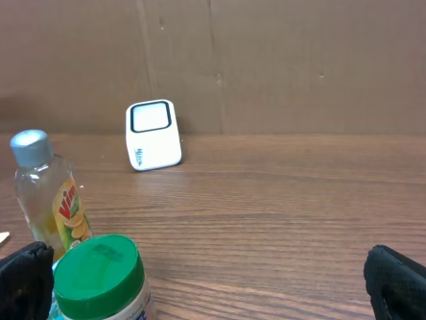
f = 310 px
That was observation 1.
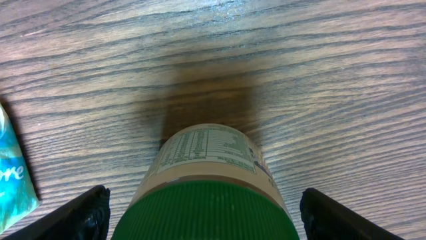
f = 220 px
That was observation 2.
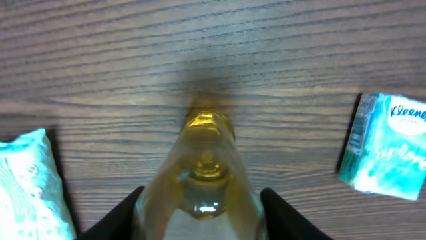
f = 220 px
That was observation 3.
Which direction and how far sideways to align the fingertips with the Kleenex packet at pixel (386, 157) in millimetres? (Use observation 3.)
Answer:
The horizontal offset in the image from the tool tip to the Kleenex packet at pixel (386, 157) is 132 mm right.
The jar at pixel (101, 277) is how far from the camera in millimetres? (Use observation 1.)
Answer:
The distance from the camera to the jar at pixel (101, 277) is 228 mm.
